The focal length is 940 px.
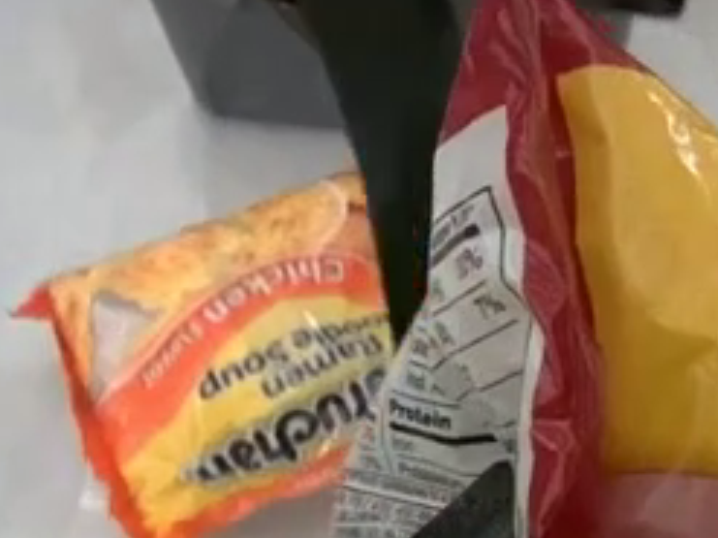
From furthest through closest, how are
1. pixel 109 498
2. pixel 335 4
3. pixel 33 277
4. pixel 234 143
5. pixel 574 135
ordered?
1. pixel 234 143
2. pixel 33 277
3. pixel 109 498
4. pixel 335 4
5. pixel 574 135

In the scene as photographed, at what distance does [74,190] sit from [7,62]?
0.295 ft

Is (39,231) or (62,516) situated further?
(39,231)

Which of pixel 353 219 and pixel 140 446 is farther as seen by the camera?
pixel 353 219

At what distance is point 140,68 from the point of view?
45.0 cm

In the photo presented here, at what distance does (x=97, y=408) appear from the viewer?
0.30 meters

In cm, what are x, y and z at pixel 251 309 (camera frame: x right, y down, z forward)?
(-3.1, 1.3, 29.8)

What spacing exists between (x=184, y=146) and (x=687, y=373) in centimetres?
35.5

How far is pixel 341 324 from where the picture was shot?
0.967 ft

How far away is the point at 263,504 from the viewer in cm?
28.0

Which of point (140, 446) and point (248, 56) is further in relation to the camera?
point (248, 56)

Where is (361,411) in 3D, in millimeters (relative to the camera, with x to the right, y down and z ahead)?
(2, 42, 283)

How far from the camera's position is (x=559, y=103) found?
9.3cm

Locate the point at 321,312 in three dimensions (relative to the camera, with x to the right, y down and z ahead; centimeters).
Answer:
(-1.0, 1.4, 29.7)

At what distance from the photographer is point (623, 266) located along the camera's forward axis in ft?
0.27

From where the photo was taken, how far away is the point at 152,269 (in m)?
0.32

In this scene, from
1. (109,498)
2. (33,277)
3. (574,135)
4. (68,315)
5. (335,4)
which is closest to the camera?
(574,135)

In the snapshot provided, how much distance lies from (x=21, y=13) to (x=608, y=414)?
45.5cm

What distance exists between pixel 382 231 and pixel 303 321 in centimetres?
15.2

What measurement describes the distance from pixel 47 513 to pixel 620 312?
264 mm

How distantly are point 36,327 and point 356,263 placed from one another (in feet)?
0.40

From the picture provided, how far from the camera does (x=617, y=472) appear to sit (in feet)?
0.26

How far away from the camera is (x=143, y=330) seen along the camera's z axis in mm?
303
